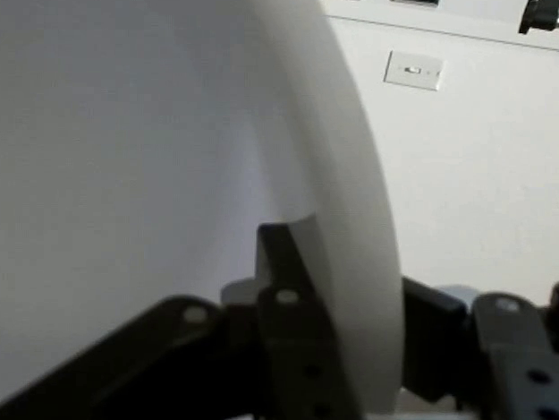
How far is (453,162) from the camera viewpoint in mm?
1587

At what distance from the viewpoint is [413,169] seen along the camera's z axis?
1.60 m

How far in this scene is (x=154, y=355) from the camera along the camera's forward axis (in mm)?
104

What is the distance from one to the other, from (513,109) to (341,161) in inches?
60.53

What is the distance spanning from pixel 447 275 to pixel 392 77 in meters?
0.48

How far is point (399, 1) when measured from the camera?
1.69 metres

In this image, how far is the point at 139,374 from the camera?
10.0cm

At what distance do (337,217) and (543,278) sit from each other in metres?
1.56

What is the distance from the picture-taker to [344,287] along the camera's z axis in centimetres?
12.1

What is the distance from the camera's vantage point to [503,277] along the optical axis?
1.58 m

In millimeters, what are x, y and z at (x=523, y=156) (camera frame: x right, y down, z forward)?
(532, -121, 1560)

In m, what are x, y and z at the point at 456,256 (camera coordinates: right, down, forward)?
(0.399, 0.106, 1.598)

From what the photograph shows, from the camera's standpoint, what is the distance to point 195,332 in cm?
11.2

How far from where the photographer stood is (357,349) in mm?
122

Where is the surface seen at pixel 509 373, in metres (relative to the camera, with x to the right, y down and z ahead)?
(0.031, 0.023, 0.098)
